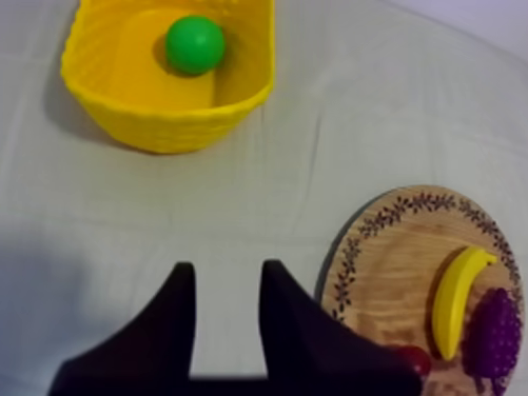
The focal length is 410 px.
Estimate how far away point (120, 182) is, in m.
0.435
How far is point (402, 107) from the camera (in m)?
0.525
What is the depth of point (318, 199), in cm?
46.3
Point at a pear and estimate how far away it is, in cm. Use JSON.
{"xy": [194, 44], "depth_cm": 41.5}
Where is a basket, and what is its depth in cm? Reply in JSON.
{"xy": [154, 120], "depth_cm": 34.1}
